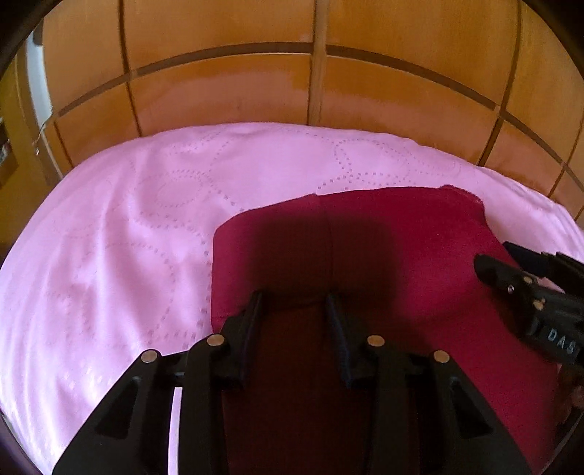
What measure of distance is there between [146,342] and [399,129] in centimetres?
47.2

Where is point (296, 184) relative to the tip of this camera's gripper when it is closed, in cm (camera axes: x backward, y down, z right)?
(-9.2, -9.3, 0.7)

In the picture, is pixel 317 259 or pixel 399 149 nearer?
pixel 317 259

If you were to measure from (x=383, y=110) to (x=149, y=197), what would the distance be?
391 millimetres

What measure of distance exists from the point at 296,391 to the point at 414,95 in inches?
17.39

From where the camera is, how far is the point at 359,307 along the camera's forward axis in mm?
116

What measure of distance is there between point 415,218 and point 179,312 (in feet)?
0.592

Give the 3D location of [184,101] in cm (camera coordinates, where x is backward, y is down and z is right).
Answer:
(-33.9, -27.7, -20.7)

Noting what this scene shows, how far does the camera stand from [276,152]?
25.7 cm

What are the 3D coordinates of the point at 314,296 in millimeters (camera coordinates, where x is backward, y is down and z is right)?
(-116, 29, 13)

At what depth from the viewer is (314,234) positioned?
0.431ft

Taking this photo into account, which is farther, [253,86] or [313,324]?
[253,86]

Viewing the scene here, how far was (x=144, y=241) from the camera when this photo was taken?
171 millimetres

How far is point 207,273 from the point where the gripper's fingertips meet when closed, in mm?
66

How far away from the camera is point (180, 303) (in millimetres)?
138

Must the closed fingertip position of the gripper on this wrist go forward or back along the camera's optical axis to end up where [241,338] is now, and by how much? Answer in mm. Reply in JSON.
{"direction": "back", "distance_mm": 53}

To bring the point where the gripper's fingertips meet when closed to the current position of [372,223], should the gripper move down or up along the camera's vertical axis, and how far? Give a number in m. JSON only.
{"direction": "up", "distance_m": 0.047}

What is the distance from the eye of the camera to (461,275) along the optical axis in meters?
0.123

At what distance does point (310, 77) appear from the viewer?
30.1 cm

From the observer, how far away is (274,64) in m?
0.286

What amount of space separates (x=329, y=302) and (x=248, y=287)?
4.4 centimetres

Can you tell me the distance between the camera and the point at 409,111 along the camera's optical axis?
1.027 feet

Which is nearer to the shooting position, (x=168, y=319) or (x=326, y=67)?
(x=168, y=319)

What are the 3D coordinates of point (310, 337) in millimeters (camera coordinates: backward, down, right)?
(-104, 47, 10)

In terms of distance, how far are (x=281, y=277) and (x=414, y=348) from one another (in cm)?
8.7
